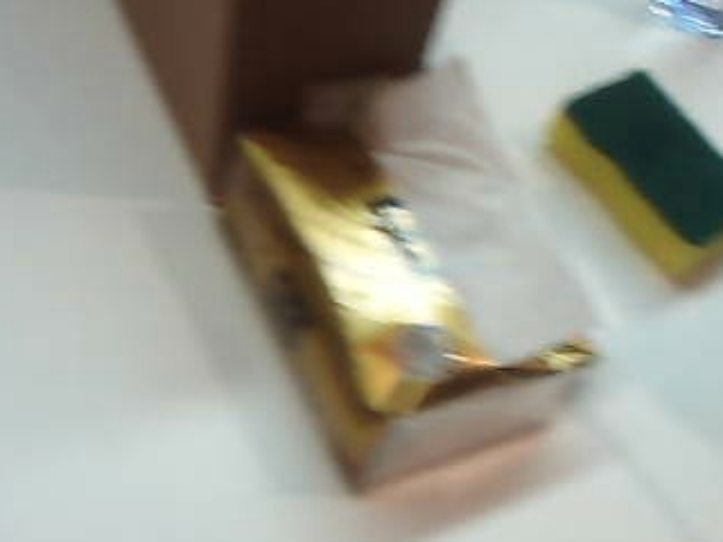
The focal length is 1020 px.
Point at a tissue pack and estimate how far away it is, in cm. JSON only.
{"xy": [410, 389], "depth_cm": 36.0}
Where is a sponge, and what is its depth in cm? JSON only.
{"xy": [624, 141], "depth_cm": 51.9}
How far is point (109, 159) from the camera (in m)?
0.442
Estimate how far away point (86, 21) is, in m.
0.480
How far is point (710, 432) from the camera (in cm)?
47.0
